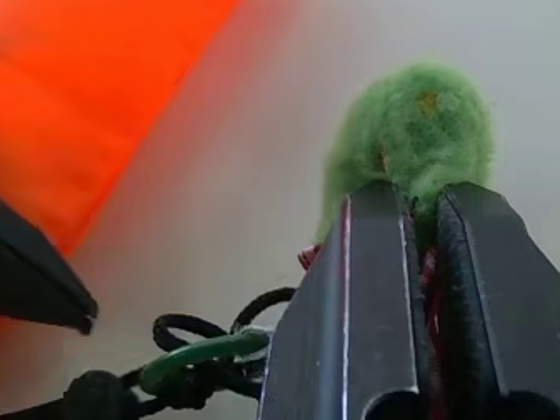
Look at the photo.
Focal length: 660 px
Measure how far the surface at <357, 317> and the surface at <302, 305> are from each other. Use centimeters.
0.7 centimeters.
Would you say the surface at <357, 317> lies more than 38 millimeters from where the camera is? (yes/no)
Yes.
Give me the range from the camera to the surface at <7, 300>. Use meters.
0.115 meters.
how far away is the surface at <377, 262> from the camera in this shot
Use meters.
0.070 meters.
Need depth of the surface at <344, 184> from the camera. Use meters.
0.101 meters.
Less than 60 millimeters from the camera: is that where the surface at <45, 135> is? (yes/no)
No.
